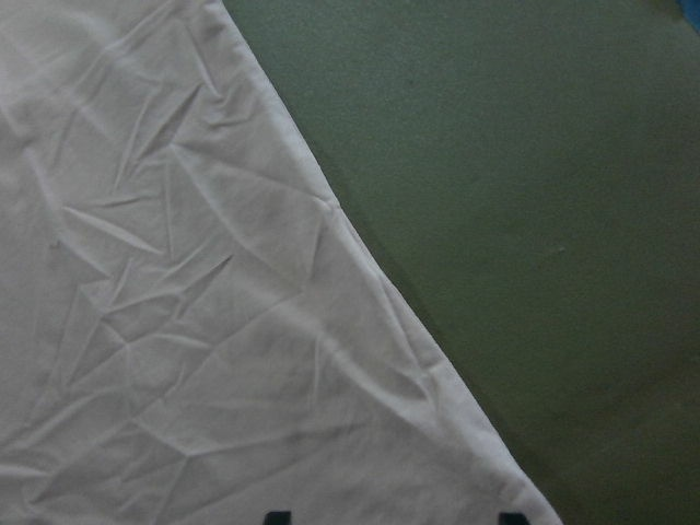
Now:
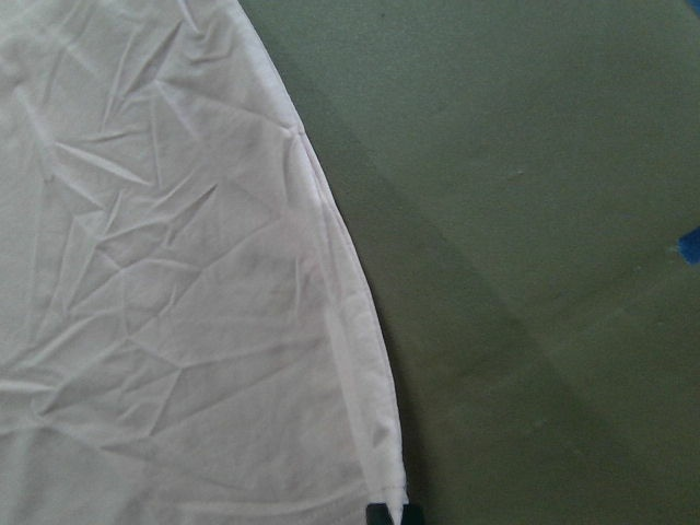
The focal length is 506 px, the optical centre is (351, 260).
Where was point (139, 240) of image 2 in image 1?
[147, 312]
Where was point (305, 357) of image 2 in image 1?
[325, 448]
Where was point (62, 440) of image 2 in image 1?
out of view
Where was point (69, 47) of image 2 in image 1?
[82, 108]
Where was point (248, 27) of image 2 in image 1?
[270, 92]
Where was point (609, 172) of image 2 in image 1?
[660, 251]
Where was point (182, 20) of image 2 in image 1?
[201, 83]
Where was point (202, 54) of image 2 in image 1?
[221, 118]
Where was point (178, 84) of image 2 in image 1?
[195, 149]
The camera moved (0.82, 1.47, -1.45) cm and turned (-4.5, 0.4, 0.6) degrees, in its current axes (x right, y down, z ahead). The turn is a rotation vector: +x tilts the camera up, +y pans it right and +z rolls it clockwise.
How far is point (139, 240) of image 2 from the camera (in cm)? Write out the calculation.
Same point in image 1: (147, 312)
Lens distortion: small
Corrected for the turn = (147, 312) rotated by (4.5, -0.4, -0.6) degrees = (144, 274)
Disparity in y = 274 - 240 = 34 px
Pixels from centre = 274 - 260 = 14 px
Depth = (focal length × move down - pixels from centre × move ahead) / disparity = (506 × 1.47 - 14 × (-1.45)) / 34 = (743.82 - (-20.3)) / 34 = 764.12 / 34 = 22.5 cm
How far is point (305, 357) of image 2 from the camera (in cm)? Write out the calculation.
Same point in image 1: (325, 448)
Lens distortion: small
Corrected for the turn = (325, 448) rotated by (4.5, -0.4, -0.6) degrees = (324, 404)
Disparity in y = 404 - 357 = 47 px
Pixels from centre = 404 - 260 = 144 px
Depth = (focal length × move down - pixels from centre × move ahead) / disparity = (506 × 1.47 - 144 × (-1.45)) / 47 = (743.82 - (-208.8)) / 47 = 952.62 / 47 = 20.3 cm
